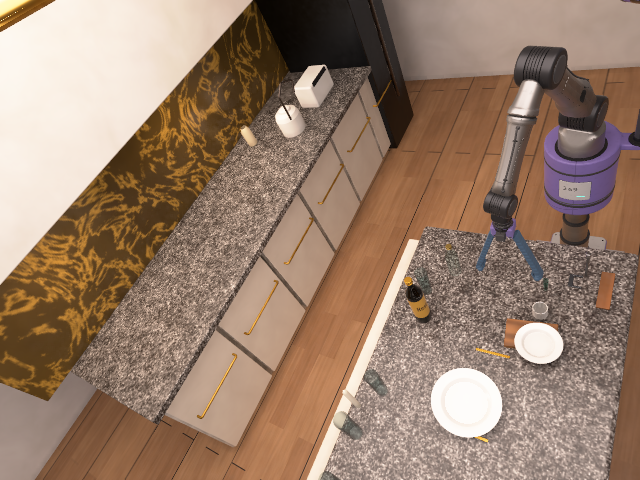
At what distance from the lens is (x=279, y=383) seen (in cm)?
320.2

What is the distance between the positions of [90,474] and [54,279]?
1.757 meters

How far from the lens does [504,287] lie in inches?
79.78

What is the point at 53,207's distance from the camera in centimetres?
203.0

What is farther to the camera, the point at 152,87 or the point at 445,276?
the point at 152,87

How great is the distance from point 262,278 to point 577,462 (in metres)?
1.982

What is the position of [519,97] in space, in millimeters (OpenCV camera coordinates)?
(606, -433, 1317)

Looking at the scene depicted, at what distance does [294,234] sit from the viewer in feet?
10.368

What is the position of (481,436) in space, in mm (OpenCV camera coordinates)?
(632, 769, 1697)

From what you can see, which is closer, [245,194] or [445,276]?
[445,276]

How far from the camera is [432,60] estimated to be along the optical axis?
4530 mm

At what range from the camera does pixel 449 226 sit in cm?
346.5

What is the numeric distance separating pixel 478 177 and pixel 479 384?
2.267m

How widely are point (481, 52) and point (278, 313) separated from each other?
10.500ft

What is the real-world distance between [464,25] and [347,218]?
2172 millimetres

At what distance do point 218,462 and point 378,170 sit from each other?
2.802 meters

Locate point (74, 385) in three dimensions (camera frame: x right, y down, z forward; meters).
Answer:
(-2.086, 1.237, 3.687)

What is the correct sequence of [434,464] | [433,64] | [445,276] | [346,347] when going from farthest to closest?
[433,64] → [346,347] → [445,276] → [434,464]

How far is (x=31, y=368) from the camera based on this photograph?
101.03 inches

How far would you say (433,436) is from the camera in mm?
1762

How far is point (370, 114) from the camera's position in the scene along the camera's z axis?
3822 millimetres

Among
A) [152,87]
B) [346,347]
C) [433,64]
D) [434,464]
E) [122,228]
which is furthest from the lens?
[433,64]

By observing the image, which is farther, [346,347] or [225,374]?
[346,347]
